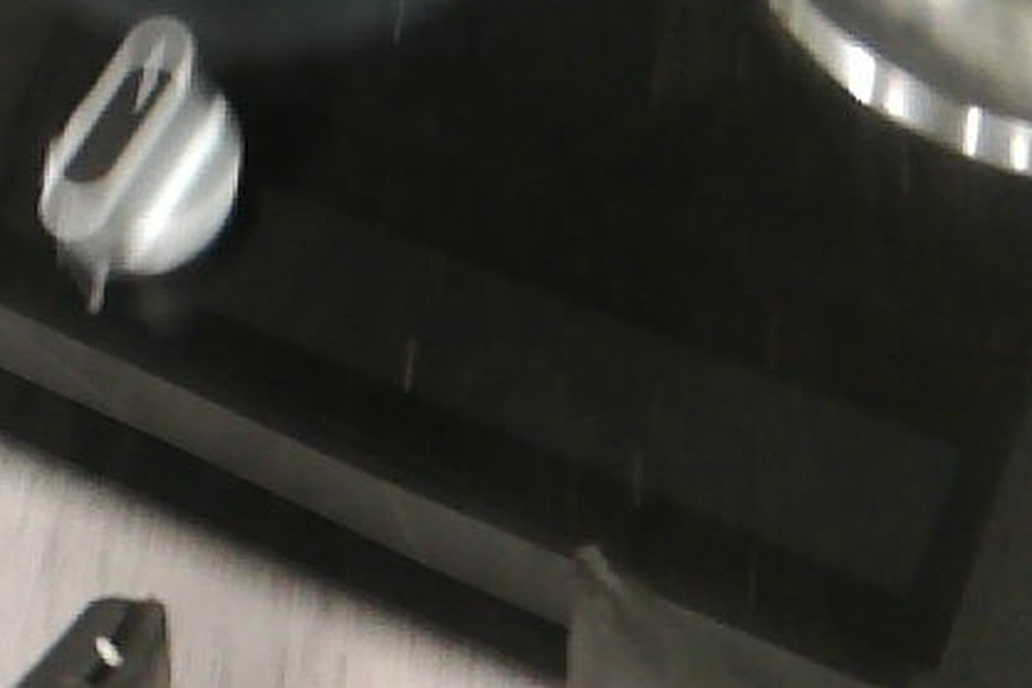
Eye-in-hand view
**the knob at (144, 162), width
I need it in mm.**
Around 47 mm

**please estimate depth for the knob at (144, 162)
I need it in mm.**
Around 253 mm

